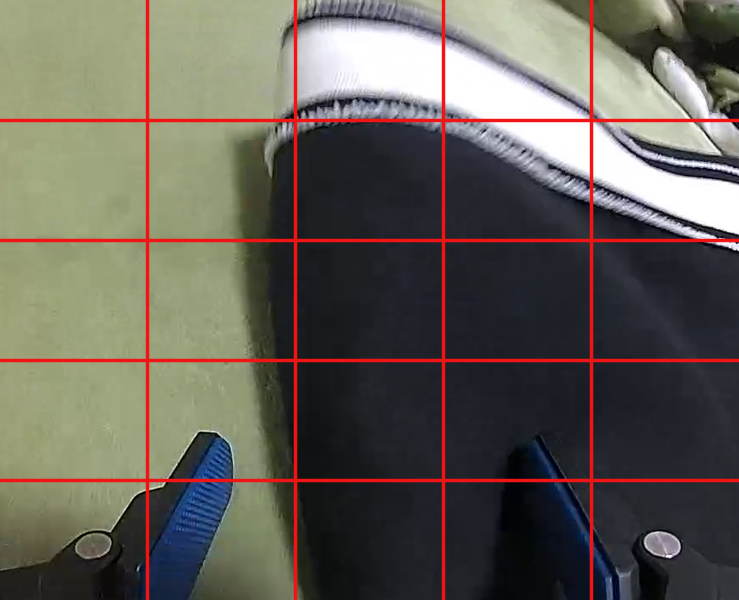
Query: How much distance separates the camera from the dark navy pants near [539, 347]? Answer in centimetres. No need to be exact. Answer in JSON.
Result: {"result_cm": 13}
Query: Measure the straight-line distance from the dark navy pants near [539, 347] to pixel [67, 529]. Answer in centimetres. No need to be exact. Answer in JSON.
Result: {"result_cm": 12}
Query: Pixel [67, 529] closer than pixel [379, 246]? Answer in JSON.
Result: {"result": true}
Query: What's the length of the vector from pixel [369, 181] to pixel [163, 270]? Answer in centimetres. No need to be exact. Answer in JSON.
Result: {"result_cm": 6}
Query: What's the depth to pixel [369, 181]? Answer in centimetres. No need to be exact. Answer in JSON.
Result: {"result_cm": 13}
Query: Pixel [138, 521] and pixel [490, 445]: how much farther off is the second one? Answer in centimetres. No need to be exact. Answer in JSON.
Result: {"result_cm": 4}
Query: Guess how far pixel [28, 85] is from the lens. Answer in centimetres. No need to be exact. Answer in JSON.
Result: {"result_cm": 15}
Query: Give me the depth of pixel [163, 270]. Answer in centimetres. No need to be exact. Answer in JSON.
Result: {"result_cm": 14}
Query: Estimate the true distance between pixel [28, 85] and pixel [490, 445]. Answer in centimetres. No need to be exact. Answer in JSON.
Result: {"result_cm": 19}
